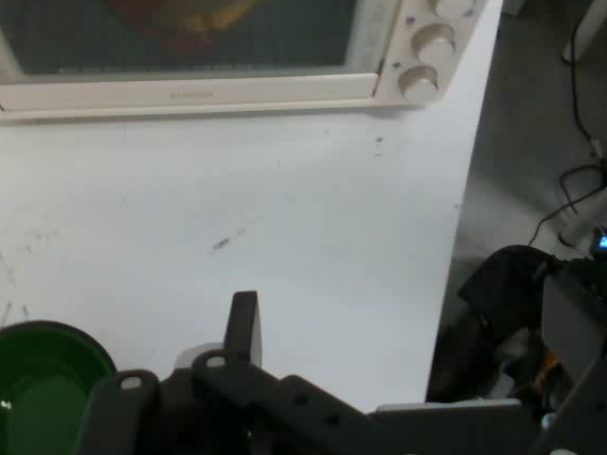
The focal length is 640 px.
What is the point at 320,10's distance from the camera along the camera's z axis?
56.5cm

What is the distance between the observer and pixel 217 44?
22.93 inches

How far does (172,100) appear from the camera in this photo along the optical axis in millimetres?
637

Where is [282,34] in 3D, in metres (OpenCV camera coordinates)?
(-0.019, -0.174, 0.584)

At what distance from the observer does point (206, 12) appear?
549 millimetres

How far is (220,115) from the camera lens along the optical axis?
71.5 cm

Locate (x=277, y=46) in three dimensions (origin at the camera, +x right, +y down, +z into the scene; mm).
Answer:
(-24, -167, 595)

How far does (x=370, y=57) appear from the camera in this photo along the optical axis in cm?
62.6

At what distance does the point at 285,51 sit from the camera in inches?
23.78

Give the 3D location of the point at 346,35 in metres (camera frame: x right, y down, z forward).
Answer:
(0.040, -0.177, 0.597)

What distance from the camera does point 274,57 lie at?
607 millimetres

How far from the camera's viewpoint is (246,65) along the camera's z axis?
611 millimetres
